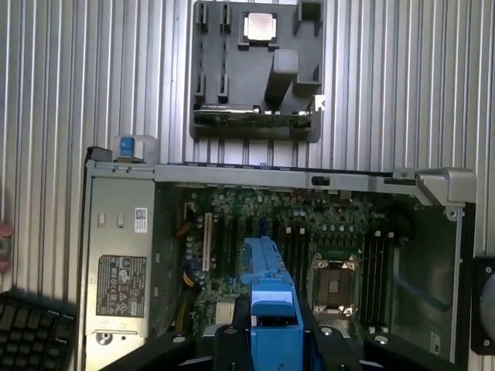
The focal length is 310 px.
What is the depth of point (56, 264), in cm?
48.4
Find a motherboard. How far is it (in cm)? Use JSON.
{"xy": [334, 237], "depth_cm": 46.9}
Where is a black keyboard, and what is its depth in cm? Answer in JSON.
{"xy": [36, 328], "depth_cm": 45.2}
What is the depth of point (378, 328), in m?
0.460
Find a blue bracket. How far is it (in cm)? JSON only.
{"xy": [275, 344], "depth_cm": 11.3}
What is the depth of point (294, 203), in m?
0.468
